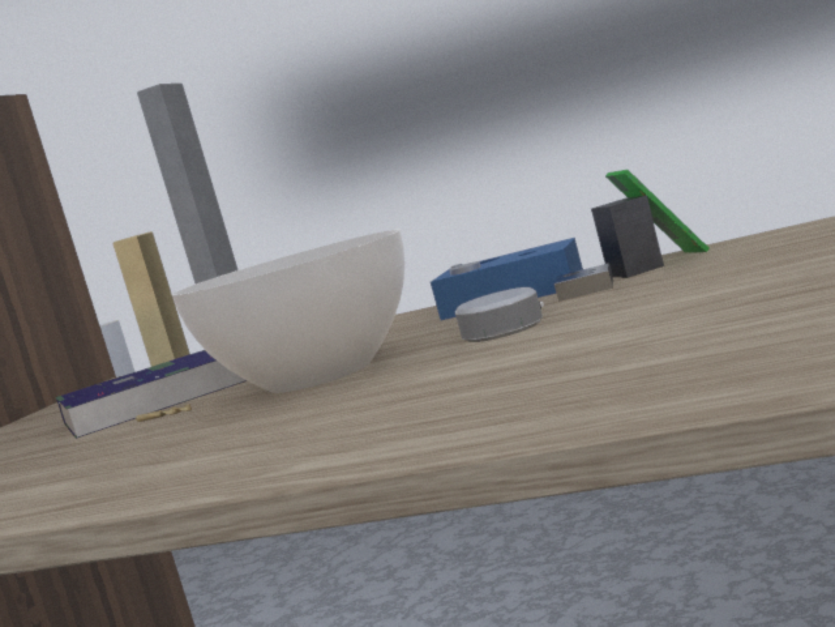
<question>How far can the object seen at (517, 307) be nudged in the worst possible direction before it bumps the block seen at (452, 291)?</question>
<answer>About 13.2 cm.</answer>
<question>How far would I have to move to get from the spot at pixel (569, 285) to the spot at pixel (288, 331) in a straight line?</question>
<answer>About 33.4 cm.</answer>
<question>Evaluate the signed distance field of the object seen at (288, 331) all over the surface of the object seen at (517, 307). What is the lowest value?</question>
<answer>About 6.0 cm.</answer>
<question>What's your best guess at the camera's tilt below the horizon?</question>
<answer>About 7°.</answer>
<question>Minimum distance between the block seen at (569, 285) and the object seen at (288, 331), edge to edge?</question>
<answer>About 17.0 cm.</answer>
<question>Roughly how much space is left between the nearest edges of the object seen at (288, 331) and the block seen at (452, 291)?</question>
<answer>About 10.3 cm.</answer>
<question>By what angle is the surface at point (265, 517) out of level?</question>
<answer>About 90°.</answer>
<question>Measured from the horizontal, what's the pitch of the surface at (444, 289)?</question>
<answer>About 90°.</answer>
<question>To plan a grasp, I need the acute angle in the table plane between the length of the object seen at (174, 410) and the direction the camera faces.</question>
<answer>About 71°.</answer>
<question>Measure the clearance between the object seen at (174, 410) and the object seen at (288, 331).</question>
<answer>About 6.0 cm.</answer>
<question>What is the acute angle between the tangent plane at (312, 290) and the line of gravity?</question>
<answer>About 11°.</answer>
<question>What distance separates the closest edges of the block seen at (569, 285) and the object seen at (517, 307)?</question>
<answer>About 7.4 cm.</answer>
